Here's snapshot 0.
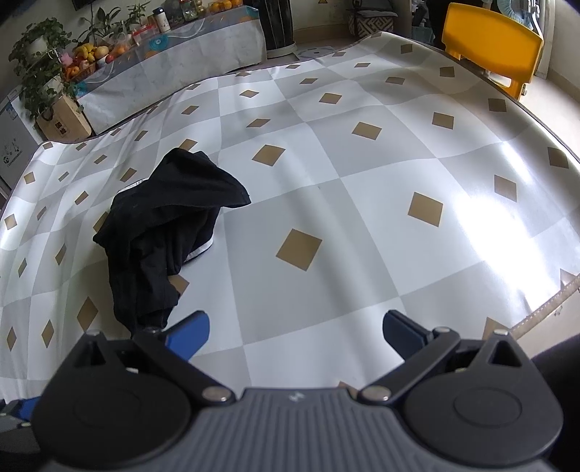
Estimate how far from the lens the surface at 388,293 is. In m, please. about 0.27 meters
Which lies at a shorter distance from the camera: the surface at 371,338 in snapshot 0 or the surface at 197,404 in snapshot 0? the surface at 197,404 in snapshot 0
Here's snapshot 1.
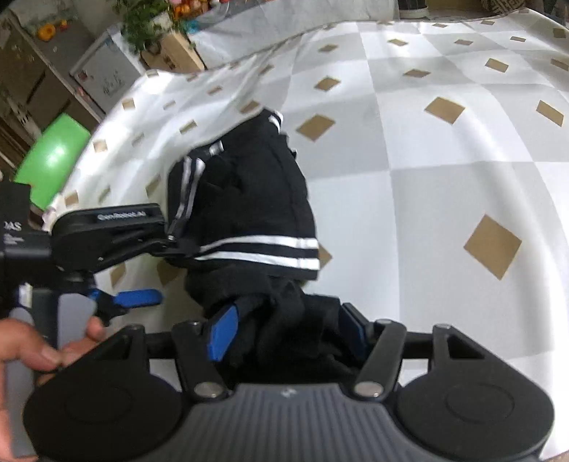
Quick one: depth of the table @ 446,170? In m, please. about 0.23 meters
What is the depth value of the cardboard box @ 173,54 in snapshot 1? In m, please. about 1.29 meters
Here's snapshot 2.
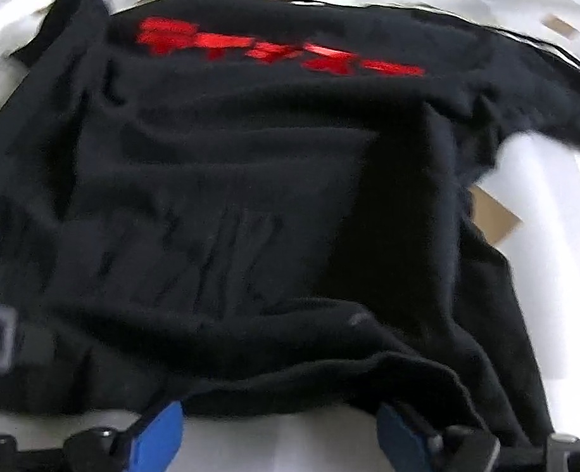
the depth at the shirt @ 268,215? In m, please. about 0.25 meters
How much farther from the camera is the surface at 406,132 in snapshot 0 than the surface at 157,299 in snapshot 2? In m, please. 0.21 meters
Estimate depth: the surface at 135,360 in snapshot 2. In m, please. about 0.19 meters
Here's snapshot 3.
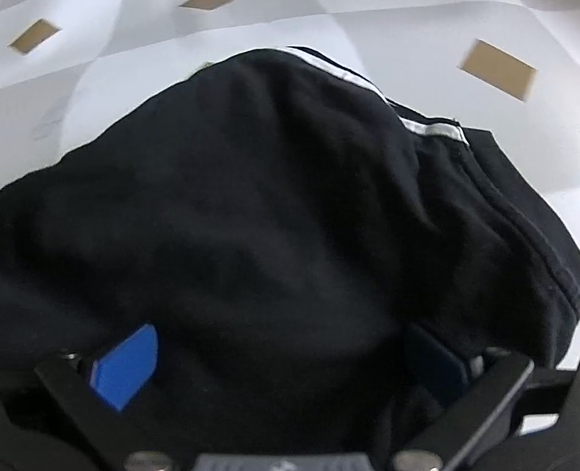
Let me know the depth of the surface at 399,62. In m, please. about 0.24 meters
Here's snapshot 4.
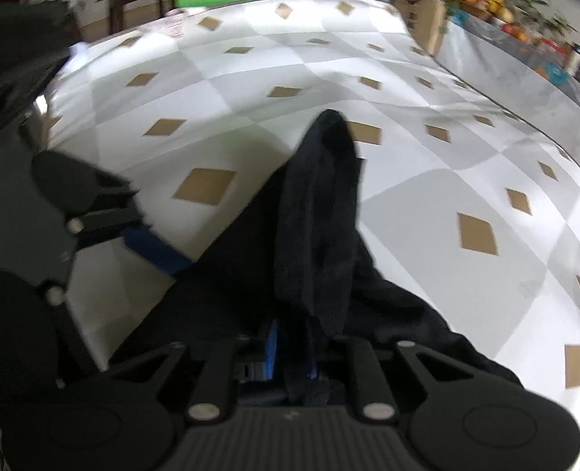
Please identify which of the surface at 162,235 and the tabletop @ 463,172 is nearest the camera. the surface at 162,235
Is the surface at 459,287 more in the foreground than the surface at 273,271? no
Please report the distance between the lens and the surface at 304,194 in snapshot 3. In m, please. about 0.15 meters
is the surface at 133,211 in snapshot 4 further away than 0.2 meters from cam no
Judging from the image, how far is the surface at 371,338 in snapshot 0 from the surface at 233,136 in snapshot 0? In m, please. about 0.48 meters
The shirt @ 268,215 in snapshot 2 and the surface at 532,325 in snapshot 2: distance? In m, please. about 0.14 meters
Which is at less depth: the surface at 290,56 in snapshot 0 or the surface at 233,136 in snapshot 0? the surface at 233,136 in snapshot 0
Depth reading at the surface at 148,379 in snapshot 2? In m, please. about 0.18 meters
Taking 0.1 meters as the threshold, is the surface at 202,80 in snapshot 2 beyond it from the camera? yes
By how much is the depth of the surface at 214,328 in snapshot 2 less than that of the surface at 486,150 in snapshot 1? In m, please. 0.04 meters
